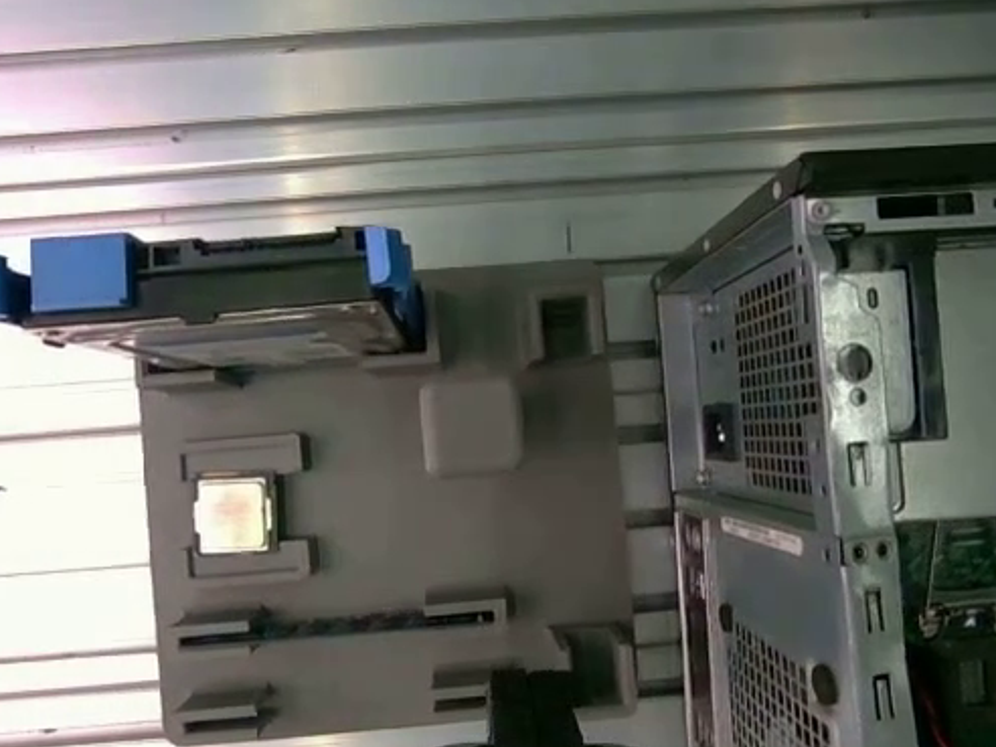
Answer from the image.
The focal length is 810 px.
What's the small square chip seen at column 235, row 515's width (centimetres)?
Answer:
3.6 centimetres.
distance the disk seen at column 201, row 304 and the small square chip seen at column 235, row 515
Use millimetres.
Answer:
155 millimetres.
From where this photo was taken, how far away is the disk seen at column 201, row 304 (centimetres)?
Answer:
22.3 centimetres.
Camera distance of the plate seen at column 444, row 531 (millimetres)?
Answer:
368 millimetres.
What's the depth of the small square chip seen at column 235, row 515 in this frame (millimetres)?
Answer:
354 millimetres.
